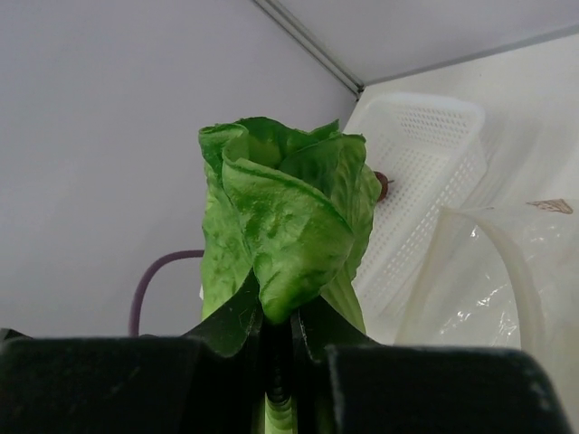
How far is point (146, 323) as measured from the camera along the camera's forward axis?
2.627ft

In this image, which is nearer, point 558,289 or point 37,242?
point 558,289

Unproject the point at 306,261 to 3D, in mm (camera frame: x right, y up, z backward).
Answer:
(4, -10, -86)

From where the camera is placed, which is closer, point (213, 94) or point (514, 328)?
point (514, 328)

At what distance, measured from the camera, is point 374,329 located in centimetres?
52.7

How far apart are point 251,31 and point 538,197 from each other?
0.672m

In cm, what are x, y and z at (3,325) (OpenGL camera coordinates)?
(-54.9, -20.1, -67.2)

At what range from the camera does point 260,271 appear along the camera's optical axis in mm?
92

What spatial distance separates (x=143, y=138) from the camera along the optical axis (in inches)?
28.83

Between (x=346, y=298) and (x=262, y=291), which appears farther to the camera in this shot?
(x=346, y=298)

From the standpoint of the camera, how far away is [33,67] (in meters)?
0.625

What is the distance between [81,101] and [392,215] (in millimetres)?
615

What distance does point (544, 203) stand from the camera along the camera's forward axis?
421 mm

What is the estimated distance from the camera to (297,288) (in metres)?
0.088

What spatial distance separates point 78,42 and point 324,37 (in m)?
0.518

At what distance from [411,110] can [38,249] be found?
2.375 feet

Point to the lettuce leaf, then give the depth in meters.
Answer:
[281, 227], 0.090 meters

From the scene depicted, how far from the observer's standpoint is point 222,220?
5.44 inches
